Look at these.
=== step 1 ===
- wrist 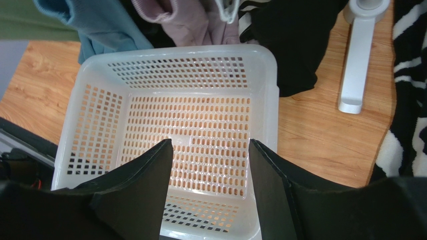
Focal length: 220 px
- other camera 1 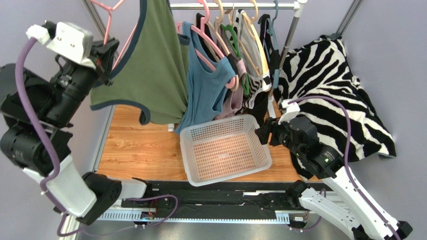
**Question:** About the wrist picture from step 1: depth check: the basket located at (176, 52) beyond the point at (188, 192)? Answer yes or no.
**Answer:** no

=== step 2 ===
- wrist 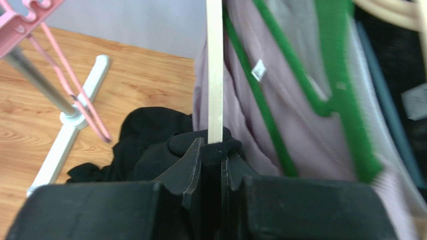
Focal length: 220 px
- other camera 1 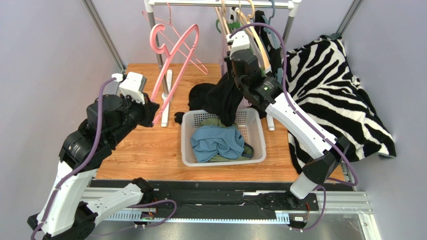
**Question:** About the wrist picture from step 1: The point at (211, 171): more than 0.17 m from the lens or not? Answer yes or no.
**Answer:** yes

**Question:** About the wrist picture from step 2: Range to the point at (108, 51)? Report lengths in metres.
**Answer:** 0.621 m

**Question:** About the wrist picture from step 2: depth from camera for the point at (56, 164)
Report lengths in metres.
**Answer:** 0.457 m

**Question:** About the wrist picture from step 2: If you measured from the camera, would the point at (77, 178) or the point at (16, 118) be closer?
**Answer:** the point at (77, 178)

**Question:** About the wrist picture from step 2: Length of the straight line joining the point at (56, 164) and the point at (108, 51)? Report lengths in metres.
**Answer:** 0.340 m

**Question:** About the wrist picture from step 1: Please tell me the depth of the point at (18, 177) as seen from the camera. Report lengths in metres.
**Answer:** 0.447 m

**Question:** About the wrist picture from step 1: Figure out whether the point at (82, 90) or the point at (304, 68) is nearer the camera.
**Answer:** the point at (304, 68)

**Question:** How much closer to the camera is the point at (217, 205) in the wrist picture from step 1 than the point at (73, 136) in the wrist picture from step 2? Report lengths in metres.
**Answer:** 0.142 m

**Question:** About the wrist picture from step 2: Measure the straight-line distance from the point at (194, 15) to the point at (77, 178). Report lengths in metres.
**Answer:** 0.436 m

